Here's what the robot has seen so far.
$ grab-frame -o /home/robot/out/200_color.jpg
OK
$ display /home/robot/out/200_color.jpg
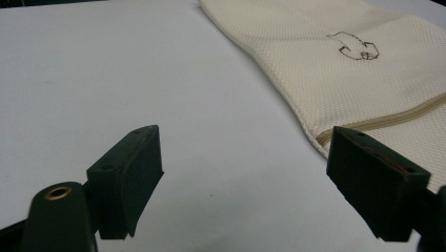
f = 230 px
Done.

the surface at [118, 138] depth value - 17.7 cm
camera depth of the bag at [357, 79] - 25.2 cm
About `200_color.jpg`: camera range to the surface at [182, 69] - 23.9 cm
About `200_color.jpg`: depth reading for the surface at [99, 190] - 6.4 cm
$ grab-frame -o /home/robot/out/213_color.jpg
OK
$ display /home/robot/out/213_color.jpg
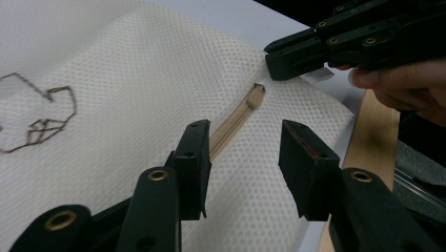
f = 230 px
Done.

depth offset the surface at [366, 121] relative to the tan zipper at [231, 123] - 7.5 cm
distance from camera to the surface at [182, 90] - 19.4 cm
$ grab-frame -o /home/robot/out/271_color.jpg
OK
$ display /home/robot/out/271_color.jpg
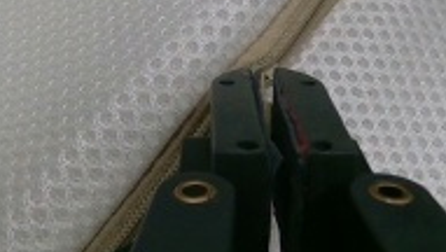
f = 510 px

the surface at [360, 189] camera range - 6.9 cm
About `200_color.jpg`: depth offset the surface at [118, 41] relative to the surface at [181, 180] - 10.2 cm
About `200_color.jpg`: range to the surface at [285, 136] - 19.4 cm
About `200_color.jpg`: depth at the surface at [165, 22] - 30.0 cm
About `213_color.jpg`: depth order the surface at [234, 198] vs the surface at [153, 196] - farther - the surface at [234, 198]
